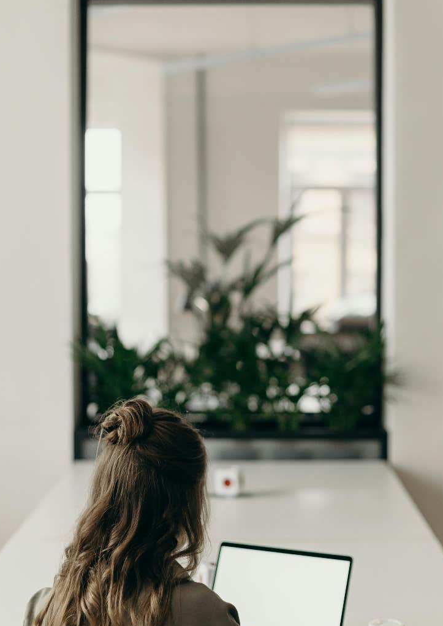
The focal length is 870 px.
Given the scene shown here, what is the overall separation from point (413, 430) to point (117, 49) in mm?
1799

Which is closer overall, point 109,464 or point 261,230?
point 109,464

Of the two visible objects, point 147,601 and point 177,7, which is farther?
point 177,7

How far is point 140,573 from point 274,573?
1.69 feet

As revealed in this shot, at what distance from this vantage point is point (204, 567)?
179cm

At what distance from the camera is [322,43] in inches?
130

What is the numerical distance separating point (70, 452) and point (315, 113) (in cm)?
160

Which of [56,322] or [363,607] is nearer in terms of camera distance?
[363,607]

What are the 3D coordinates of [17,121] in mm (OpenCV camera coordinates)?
(-724, -679, 3106)

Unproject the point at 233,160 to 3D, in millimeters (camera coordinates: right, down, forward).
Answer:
(45, -590, 3373)

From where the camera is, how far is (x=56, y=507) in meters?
2.50

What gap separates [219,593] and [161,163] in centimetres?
205

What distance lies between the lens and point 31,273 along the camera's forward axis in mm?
3131

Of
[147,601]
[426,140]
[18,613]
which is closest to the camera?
[147,601]

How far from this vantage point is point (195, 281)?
334cm

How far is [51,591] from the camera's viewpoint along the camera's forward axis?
1269 millimetres

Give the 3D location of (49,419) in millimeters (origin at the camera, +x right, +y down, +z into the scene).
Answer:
(-616, 383, 3140)

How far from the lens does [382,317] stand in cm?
322

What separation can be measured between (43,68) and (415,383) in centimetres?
172

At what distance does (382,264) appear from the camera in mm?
3249

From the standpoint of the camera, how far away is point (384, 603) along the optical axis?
181cm

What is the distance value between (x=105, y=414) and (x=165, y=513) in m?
0.25

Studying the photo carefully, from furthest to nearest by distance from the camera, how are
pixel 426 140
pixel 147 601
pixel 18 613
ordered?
pixel 426 140, pixel 18 613, pixel 147 601
